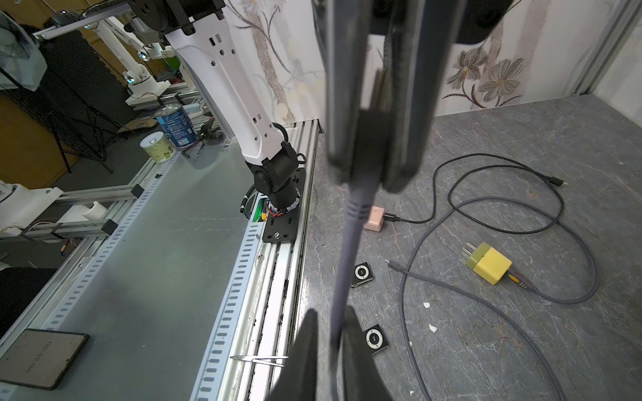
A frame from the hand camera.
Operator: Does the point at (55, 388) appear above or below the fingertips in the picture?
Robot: Below.
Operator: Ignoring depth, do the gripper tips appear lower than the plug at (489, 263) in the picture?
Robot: Yes.
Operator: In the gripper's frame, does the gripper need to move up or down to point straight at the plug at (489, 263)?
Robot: Down.
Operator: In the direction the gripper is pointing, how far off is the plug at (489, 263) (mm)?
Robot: Approximately 197 millimeters.
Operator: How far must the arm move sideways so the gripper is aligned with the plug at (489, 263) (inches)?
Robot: Right by 9.5 inches.
